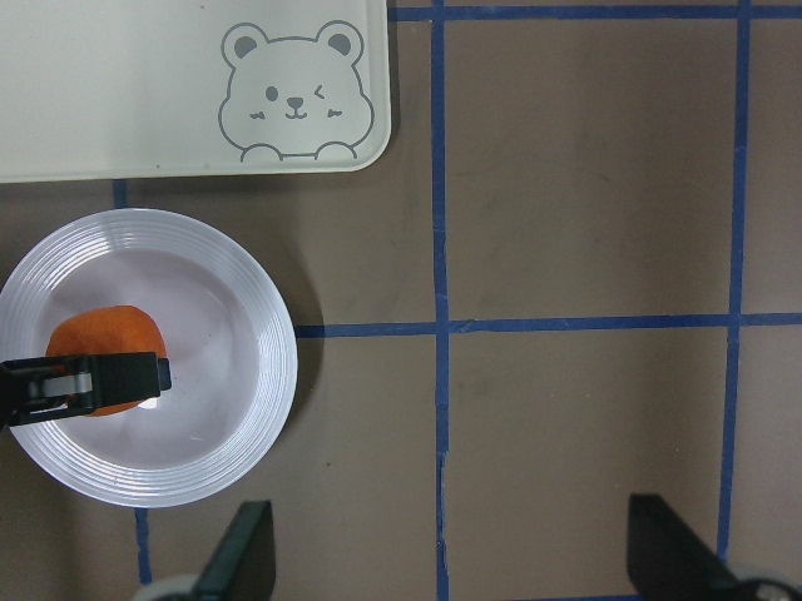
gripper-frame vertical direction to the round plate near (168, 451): Down.
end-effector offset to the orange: 21.0 cm to the left / 1.7 cm up / 22.8 cm forward.
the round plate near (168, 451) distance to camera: 44.4 cm.
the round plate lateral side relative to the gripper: Left.
